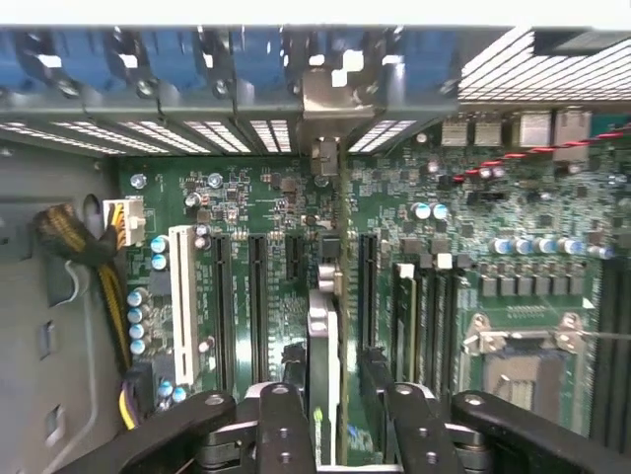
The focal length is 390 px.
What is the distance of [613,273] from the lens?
225mm

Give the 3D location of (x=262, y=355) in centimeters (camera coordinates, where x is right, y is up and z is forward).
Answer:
(-3.0, -6.5, 22.4)

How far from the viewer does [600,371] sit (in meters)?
0.233

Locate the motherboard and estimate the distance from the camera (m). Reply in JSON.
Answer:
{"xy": [246, 197], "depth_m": 0.215}

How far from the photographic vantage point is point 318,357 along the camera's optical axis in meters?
0.156

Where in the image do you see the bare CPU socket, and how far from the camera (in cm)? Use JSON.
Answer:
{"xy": [523, 371], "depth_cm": 23.0}

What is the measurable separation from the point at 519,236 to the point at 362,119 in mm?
152

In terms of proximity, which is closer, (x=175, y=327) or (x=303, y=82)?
(x=303, y=82)

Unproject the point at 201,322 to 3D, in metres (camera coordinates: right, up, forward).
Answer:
(-0.064, -0.046, 0.220)

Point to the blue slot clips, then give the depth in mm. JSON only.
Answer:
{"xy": [237, 64], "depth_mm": 91}

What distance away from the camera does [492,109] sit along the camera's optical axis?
18.6 cm

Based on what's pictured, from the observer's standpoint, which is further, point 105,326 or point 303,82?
point 105,326

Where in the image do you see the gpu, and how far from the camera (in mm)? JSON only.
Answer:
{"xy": [323, 355], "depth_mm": 155}

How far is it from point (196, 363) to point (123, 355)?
0.041m

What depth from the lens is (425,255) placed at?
0.205 m

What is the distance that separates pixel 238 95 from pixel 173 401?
18.5 centimetres

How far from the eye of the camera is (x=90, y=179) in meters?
0.194

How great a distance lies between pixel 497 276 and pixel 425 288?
44 mm

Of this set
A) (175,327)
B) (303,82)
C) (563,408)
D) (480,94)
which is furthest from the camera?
(563,408)

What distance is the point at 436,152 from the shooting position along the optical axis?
0.215 m

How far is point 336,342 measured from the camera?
158 millimetres
